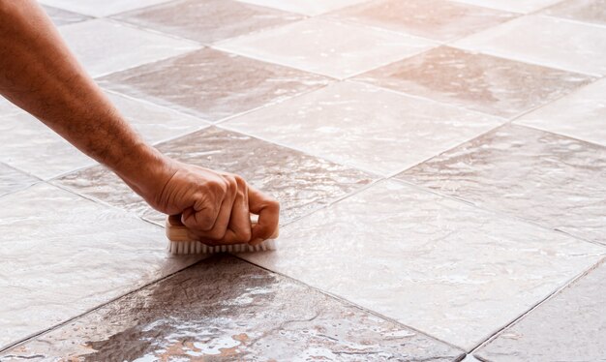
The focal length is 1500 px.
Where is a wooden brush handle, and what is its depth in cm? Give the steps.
Position in the image: (181, 228)
Edges: (166, 228), (279, 229)
Size in pixels = sqrt((279 - 166)^2 + (229 - 228)^2) = 113 px
Real size ≈ 12.4 cm
Distance from the camera = focal length * real size / size in pixels = 1500 * 12.4 / 113 = 164.6 cm
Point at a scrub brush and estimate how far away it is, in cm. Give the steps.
Position in the image: (200, 248)
Edges: (166, 236), (275, 249)
Size in pixels = sqrt((275 - 166)^2 + (249 - 236)^2) = 110 px
Real size ≈ 12.1 cm
Distance from the camera = focal length * real size / size in pixels = 1500 * 12.1 / 110 = 165.0 cm
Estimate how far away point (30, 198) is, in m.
1.807
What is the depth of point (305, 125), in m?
2.067
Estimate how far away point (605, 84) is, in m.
2.261
